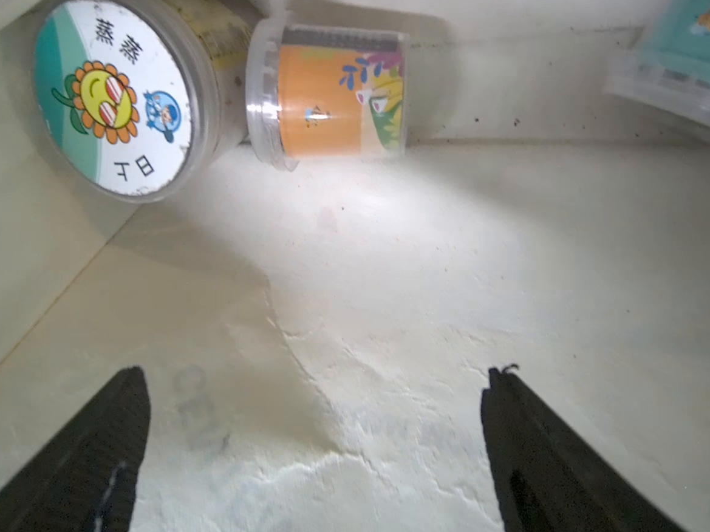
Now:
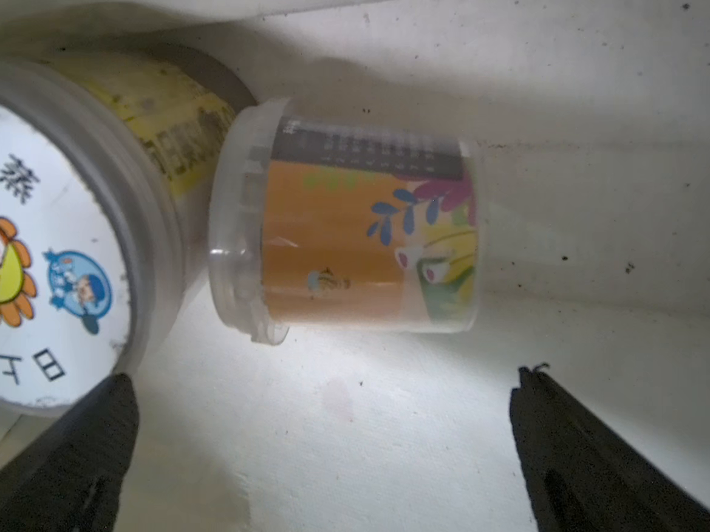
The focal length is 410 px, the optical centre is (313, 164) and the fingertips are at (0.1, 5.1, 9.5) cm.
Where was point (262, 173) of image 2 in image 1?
[276, 51]
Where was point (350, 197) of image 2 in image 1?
[329, 62]
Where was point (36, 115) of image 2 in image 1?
[142, 12]
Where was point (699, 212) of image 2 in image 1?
[555, 78]
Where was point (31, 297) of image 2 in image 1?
[135, 122]
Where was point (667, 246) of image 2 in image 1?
[539, 105]
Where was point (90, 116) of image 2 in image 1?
[168, 15]
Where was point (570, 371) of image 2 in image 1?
[476, 188]
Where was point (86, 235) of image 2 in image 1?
[167, 80]
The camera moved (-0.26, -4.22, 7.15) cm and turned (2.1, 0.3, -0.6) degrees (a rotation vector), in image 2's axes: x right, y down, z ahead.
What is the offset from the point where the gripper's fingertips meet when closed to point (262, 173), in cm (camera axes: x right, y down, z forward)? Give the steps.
Same point in image 1: (276, 51)
Lens distortion: small, but non-square pixels can throw off triangulation
Estimated depth ≈ 10.6 cm
Right of the camera = (x - centre x) × depth / focal length = (262 - 313) × 10.6 / 410 = -1.3 cm
Down from the camera = (y - centre y) × depth / focal length = (173 - 164) × 10.6 / 410 = 0.2 cm
From the fingertips = (right, down, depth) - fingertips = (-1.3, 0.2, 10.6) - (0.1, 5.1, 9.5) = (-1.4, -4.9, 1.1) cm
Would closing now pinch that exact spot? no
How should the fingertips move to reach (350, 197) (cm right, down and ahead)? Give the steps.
Same point in image 1: (329, 62)
Lens distortion: small, but non-square pixels can throw off triangulation
Estimated depth ≈ 10.0 cm
Right of the camera = (x - centre x) × depth / focal length = (350 - 313) × 10.0 / 410 = 0.9 cm
Down from the camera = (y - centre y) × depth / focal length = (197 - 164) × 10.0 / 410 = 0.8 cm
From the fingertips = (right, down, depth) - fingertips = (0.9, 0.8, 10.0) - (0.1, 5.1, 9.5) = (0.8, -4.3, 0.5) cm
Would closing now pinch that exact spot? no
